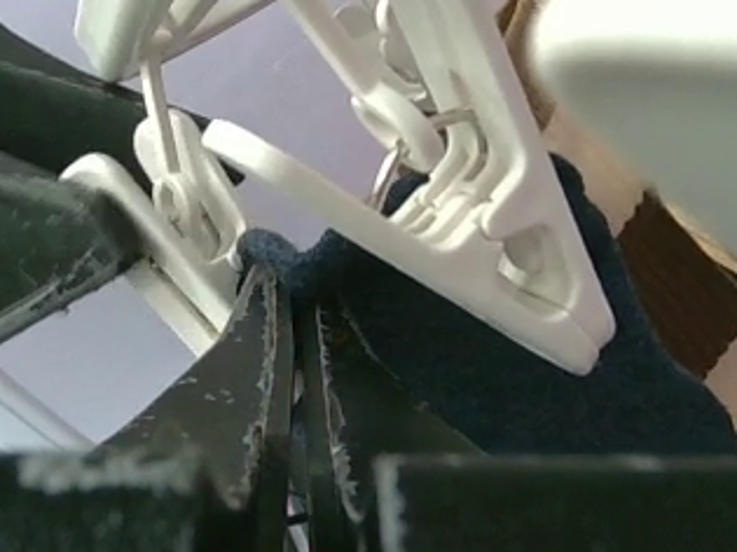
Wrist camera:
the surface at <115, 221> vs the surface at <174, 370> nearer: The surface at <115, 221>
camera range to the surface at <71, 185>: 14 centimetres
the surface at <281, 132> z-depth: 85 centimetres
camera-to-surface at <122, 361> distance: 90 centimetres
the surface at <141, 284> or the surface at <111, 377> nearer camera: The surface at <141, 284>
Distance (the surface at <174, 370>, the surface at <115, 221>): 80 centimetres
